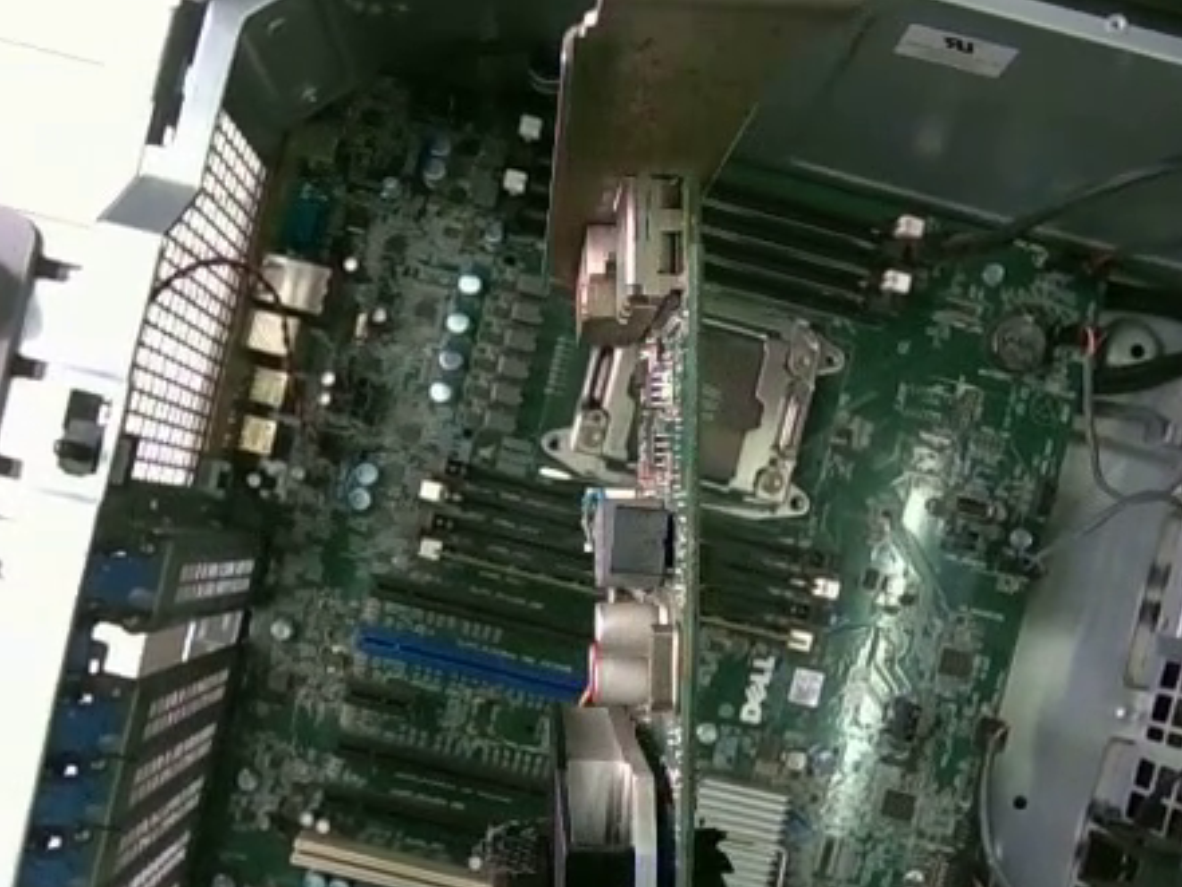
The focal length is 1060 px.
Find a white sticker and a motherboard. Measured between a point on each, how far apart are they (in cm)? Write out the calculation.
White sticker: at (982, 57), depth ≈ 28.7 cm
Motherboard: at (432, 430), depth ≈ 39.5 cm
Offset across the image ≈ 18.5 cm
Depth offset = 39.5 - 28.7 = 10.8 cm
Distance = sqrt(offset across the image^2 + depth offset^2) = sqrt(18.5^2 + 10.8^2) = 21.4 cm
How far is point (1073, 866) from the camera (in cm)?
41.7
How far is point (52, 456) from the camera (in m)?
0.246
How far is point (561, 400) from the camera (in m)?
0.395
